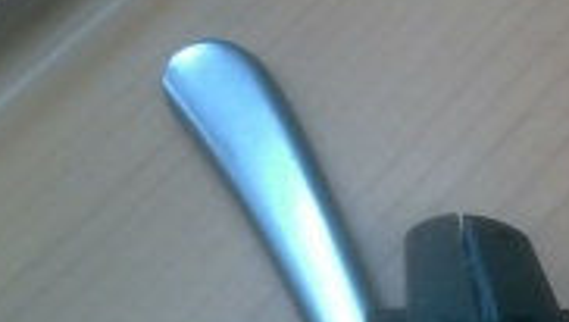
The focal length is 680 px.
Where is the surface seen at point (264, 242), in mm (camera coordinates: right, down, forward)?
(-3, 14, 117)

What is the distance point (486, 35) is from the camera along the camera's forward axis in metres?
0.130

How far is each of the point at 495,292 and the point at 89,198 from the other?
7.8 cm

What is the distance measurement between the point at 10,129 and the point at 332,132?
0.059 metres

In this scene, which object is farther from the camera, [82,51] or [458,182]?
[82,51]

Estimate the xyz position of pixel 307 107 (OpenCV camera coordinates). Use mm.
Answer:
(5, -10, 129)

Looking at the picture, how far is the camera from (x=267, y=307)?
11.5 centimetres

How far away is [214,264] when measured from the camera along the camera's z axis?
0.392 ft

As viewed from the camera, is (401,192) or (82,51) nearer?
(401,192)

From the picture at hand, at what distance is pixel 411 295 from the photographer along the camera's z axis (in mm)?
80

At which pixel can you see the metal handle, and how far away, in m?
[254,176], 0.120 m

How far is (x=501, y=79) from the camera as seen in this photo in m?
0.126

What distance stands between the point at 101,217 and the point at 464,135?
0.218 feet

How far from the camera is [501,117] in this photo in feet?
0.403

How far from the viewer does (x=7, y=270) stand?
124 millimetres

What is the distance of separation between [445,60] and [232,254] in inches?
2.12

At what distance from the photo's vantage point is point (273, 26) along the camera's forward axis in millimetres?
137
